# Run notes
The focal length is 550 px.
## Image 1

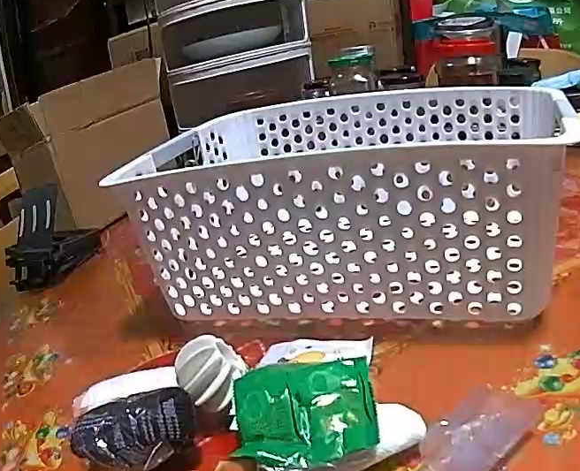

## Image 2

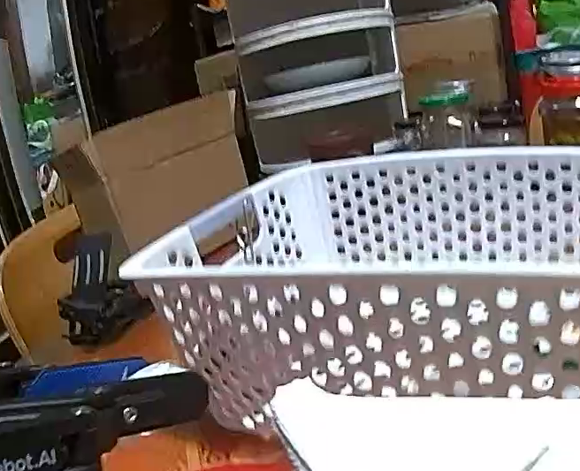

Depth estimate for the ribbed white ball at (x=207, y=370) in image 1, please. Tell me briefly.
Roughly 11.0 in.

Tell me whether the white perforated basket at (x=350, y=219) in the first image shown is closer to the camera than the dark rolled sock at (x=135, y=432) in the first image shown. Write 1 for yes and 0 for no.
0

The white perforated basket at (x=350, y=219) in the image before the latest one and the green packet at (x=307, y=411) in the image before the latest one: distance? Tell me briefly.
Best guess: 4.5 in.

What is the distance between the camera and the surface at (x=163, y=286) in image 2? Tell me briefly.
About 11.4 in.

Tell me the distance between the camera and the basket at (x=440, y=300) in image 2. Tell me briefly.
7.8 in, roughly.

